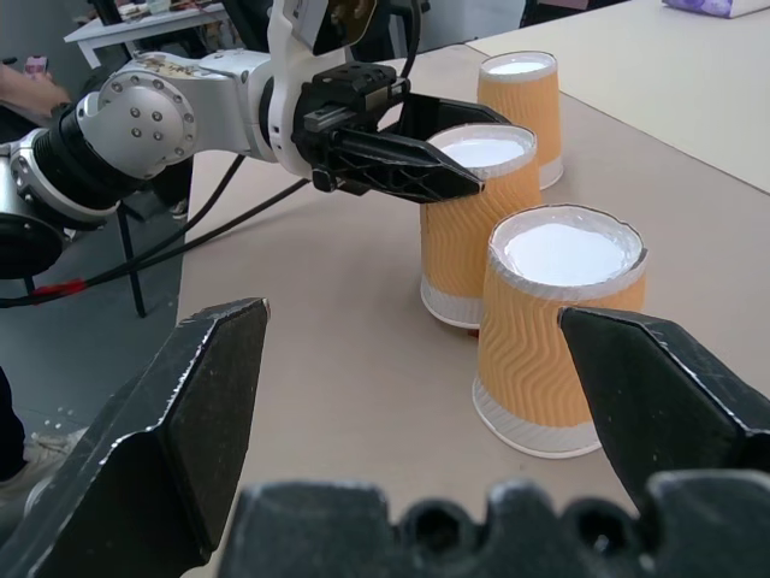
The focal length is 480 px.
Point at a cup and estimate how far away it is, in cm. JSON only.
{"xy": [557, 255], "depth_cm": 16.2}
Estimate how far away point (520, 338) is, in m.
0.17
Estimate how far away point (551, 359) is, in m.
0.16
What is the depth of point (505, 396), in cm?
18.8
